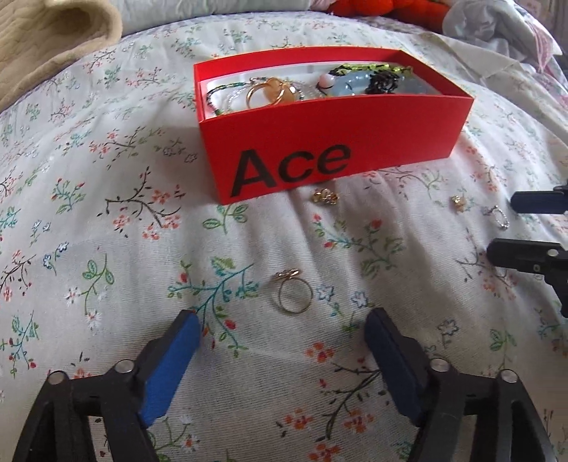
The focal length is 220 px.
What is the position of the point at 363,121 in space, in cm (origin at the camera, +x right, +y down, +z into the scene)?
(4.3, -6.4, 12.7)

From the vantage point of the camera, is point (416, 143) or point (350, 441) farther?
point (416, 143)

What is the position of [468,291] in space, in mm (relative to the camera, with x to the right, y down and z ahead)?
(94, 27, 107)

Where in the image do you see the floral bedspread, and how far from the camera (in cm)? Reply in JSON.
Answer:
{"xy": [107, 248], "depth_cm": 12.3}

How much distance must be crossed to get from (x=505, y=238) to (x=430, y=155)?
84 millimetres

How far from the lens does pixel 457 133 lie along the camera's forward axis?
5.98 inches

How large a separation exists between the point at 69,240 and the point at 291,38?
424 millimetres

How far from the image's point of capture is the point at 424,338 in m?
0.10

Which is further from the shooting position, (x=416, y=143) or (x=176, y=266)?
(x=416, y=143)

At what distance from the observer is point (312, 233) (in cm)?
14.0

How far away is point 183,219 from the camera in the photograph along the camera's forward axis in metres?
0.14

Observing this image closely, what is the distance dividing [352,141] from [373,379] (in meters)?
0.12

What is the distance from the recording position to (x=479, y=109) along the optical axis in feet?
0.80

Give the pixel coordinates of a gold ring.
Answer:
(293, 291)

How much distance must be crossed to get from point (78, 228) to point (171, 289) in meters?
0.09

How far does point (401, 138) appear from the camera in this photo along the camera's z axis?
0.472ft

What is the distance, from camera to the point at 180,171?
0.16m

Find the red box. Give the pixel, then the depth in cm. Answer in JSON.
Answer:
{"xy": [341, 142], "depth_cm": 13.6}

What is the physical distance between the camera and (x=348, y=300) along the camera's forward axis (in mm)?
119

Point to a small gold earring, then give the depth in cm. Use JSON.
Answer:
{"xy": [325, 196], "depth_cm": 15.2}

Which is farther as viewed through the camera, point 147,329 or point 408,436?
point 147,329
